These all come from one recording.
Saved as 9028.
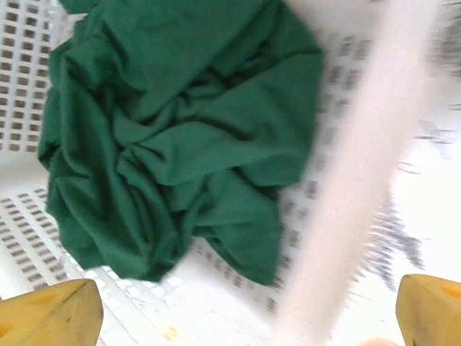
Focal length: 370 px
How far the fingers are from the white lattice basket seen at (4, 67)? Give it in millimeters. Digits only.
323
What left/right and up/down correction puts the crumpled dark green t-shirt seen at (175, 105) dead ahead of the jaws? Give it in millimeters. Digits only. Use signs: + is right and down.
[-43, -1]
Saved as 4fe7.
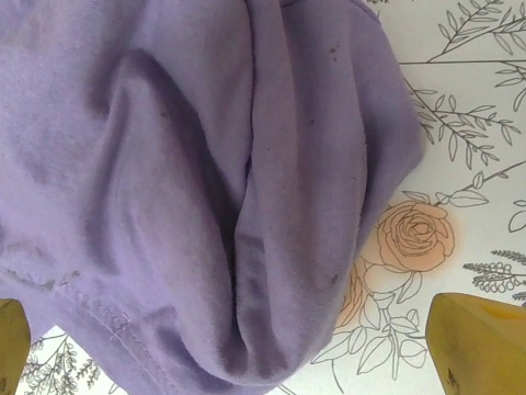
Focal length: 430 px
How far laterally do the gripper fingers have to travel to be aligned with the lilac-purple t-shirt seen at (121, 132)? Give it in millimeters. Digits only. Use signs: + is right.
-38
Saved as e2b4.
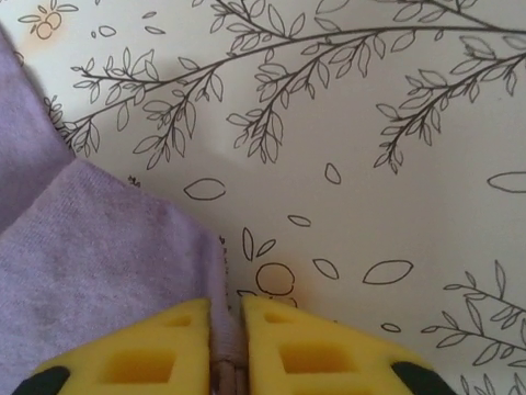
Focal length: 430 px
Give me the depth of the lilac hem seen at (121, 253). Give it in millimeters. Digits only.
97
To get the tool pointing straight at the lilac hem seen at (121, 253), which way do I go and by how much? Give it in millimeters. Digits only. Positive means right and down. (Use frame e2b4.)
[-24, -11]
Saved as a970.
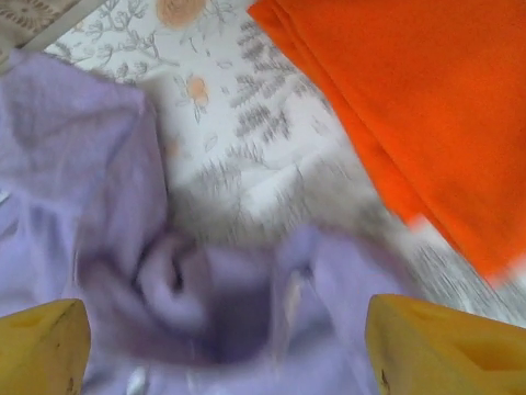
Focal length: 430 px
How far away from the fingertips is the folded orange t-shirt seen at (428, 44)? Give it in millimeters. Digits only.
176
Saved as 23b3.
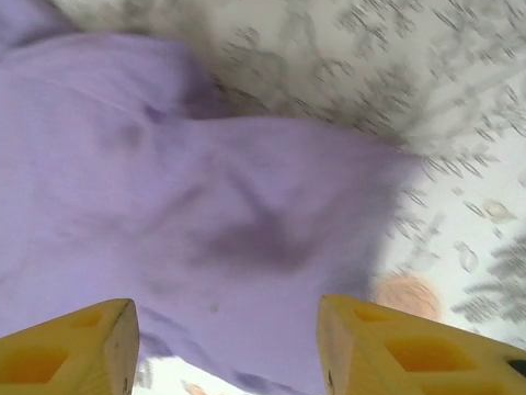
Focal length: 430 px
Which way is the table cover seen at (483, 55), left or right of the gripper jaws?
right
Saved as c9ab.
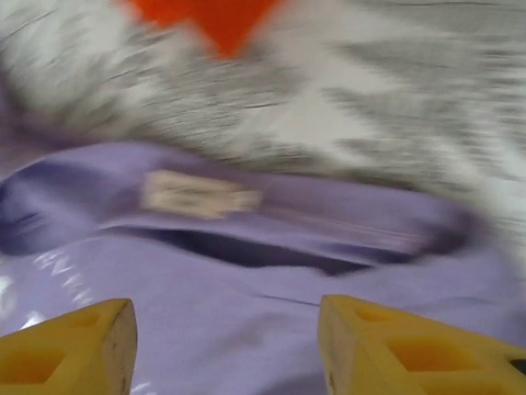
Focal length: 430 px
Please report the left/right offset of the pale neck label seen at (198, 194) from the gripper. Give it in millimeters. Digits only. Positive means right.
-11
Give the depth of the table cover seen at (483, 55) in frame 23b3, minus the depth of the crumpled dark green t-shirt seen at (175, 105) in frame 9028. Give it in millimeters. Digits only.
-80
